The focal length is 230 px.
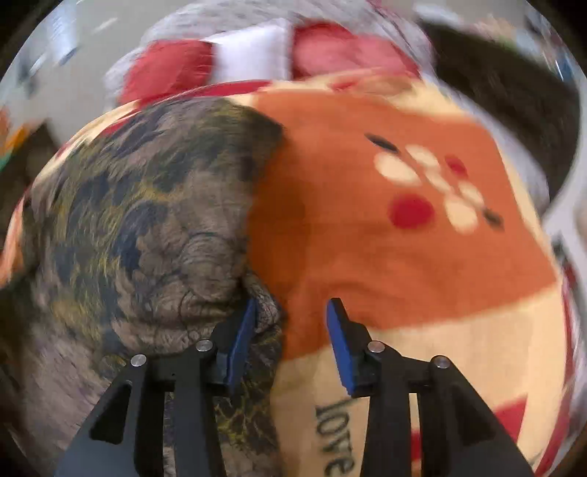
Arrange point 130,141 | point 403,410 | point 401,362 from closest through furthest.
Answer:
point 403,410 → point 401,362 → point 130,141

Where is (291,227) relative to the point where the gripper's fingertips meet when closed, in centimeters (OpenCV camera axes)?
(-0.3, -4.9, 2.2)

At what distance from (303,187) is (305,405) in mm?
143

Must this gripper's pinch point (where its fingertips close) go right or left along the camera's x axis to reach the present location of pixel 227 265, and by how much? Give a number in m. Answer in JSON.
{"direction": "left", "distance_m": 0.034}

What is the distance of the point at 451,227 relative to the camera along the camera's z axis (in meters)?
0.141

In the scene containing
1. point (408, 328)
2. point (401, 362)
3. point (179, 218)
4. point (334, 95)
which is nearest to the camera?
point (401, 362)

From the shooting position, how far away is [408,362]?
0.224 feet

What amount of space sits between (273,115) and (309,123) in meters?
0.034

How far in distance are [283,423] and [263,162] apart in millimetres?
163

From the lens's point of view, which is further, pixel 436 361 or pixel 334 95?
pixel 334 95

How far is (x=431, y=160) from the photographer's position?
0.194m

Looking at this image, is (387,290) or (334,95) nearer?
(387,290)

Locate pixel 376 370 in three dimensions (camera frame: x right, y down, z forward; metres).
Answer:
(0.029, 0.044, 0.067)

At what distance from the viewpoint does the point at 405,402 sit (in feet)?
0.157

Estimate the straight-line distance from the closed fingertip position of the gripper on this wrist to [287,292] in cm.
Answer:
1.1

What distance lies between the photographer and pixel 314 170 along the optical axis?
0.162 metres

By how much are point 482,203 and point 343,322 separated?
19.7 cm

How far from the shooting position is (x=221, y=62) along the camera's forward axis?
0.454 metres

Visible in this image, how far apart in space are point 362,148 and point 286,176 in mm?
68

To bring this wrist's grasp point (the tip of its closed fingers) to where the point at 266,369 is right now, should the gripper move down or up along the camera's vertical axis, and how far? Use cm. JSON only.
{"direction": "down", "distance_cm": 2.8}

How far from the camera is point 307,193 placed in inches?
6.20

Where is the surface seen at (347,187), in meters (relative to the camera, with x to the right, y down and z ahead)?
(0.039, -0.042, 0.157)

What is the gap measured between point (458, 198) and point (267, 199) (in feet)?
0.520

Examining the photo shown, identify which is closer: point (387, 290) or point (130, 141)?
point (387, 290)

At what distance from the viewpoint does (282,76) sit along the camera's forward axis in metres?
0.533

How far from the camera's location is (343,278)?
0.147 m

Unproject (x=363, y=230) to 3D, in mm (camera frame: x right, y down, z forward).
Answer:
(48, -10, 151)
